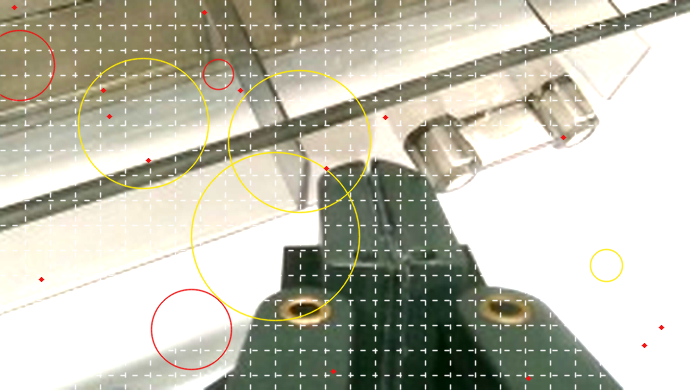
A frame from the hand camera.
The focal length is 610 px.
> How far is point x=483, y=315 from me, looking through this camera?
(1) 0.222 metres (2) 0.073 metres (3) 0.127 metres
(2) 0.073 metres
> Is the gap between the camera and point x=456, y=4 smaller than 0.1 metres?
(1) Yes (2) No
(2) No
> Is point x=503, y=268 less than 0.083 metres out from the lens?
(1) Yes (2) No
(2) No
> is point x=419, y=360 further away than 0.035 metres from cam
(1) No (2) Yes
(2) Yes
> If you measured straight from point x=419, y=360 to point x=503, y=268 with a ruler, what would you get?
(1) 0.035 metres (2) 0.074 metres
(2) 0.074 metres
